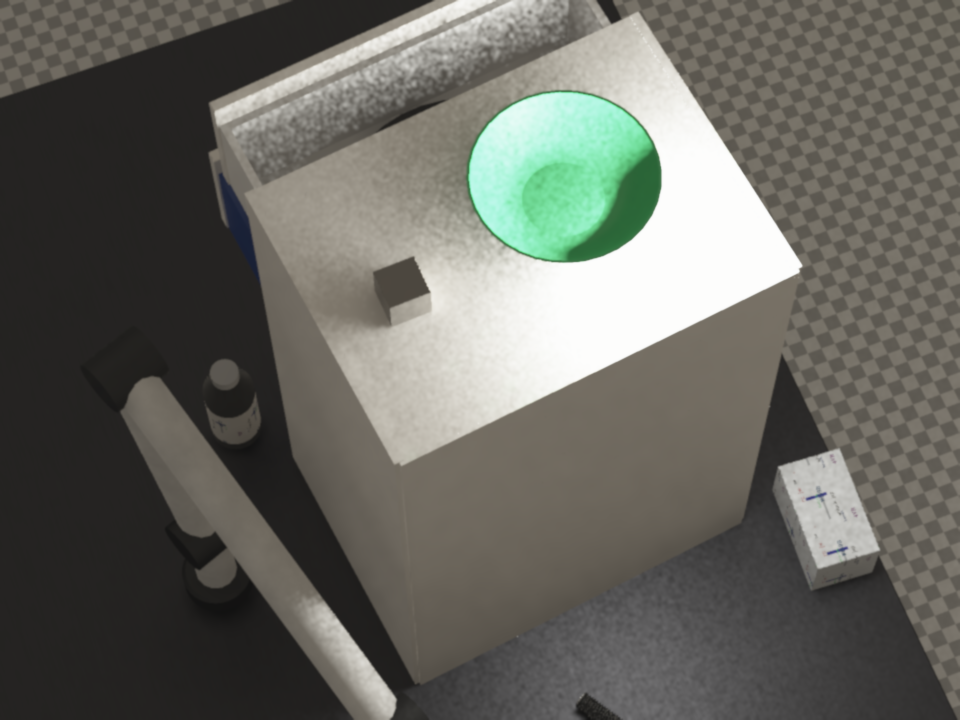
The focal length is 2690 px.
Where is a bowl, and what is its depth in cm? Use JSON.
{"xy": [564, 176], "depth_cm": 238.8}
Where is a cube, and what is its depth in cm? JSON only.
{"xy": [402, 291], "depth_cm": 230.4}
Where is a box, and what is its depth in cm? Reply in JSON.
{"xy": [825, 519], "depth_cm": 284.5}
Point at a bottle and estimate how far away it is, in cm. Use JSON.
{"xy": [231, 405], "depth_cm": 285.8}
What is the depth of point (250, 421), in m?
2.910
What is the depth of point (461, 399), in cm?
230.4
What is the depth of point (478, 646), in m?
2.830
